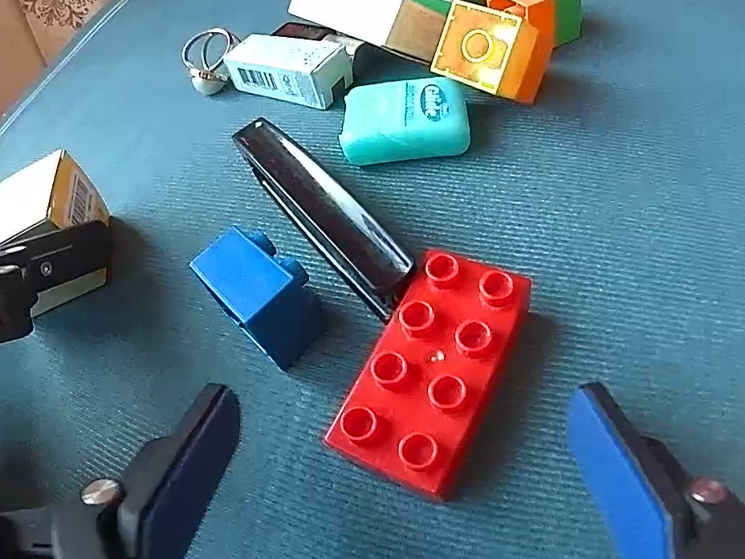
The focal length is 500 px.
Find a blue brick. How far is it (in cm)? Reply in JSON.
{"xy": [262, 290], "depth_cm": 13.6}
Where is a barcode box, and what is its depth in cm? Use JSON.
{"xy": [307, 72], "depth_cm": 21.2}
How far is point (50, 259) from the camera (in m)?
0.154
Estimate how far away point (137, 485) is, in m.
0.072
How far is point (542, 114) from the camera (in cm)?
20.9
